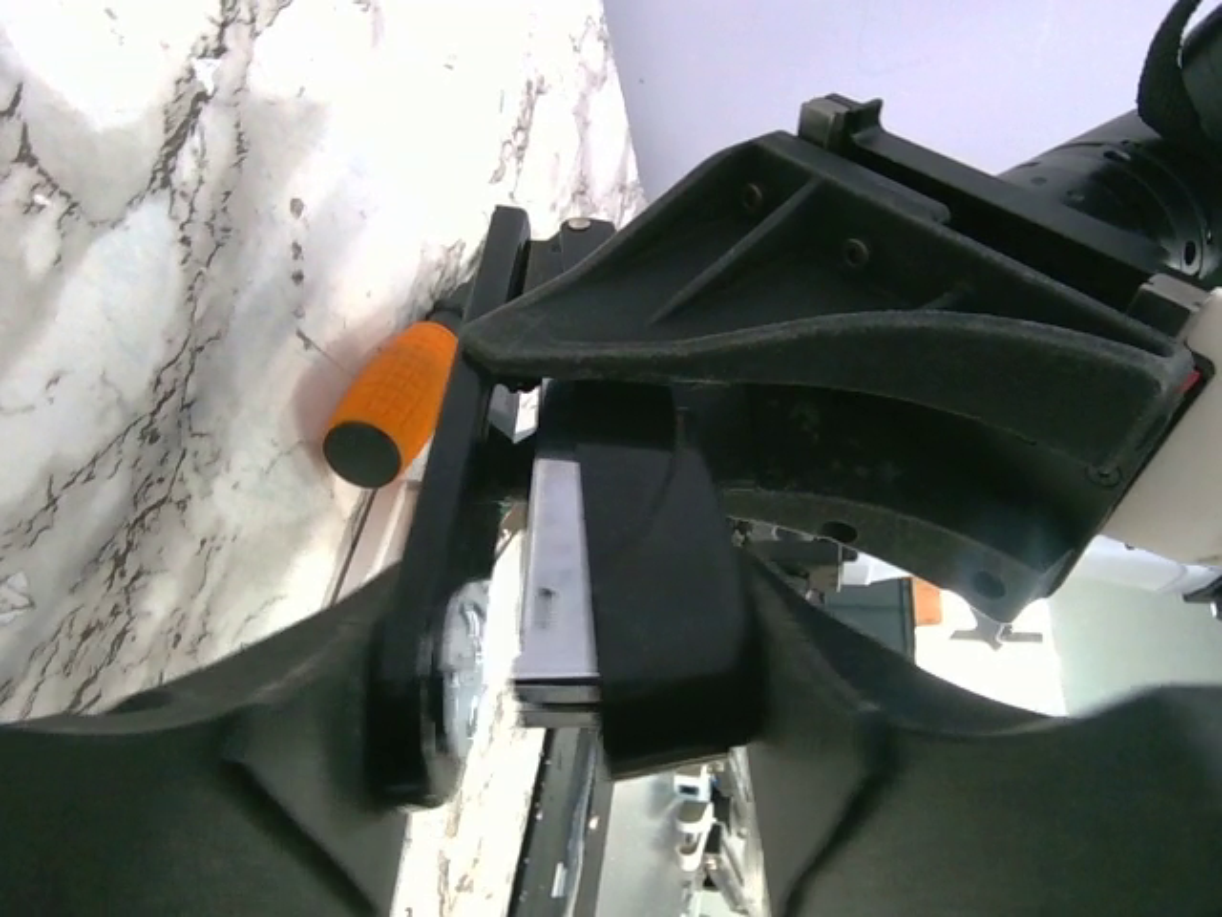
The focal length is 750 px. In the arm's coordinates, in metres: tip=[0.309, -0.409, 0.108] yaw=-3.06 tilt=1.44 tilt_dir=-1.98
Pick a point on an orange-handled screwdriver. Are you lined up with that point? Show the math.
Orange-handled screwdriver: at (384, 421)
Where the gripper would land, going straight down: (213, 568)
Offset right in the image ≈ 0.026 m
Offset up in the image ≈ 0.041 m
Image right, in the arm's axes = (cos(yaw), sin(yaw)) = (cos(-3.06), sin(-3.06)) = (-0.997, -0.082)
Image up, in the arm's axes = (-sin(yaw), cos(yaw)) = (0.082, -0.997)
Move = offset right × image right + offset up × image up = 0.026 × (-0.997, -0.082) + 0.041 × (0.082, -0.997) = (-0.023, -0.043) m
Target = tip + move = (0.309, -0.409) + (-0.023, -0.043) = (0.286, -0.452) m
Length of the move = √((-0.023)² + (-0.043)²) = 0.049 m
Lined up (within 0.02 m)? 0.049 ≥ 0.02, so no
